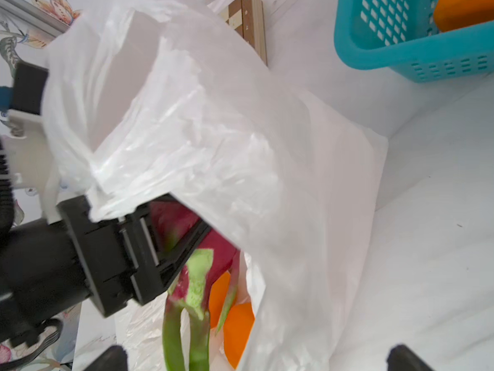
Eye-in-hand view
- If I poke the teal basket located at (386, 31) on its left side, will it slide toward the centre of the photo?
- no
- Say someone nudges the bag located at (170, 113) straight toward the middle of the picture. Would it slide left or right?
- right
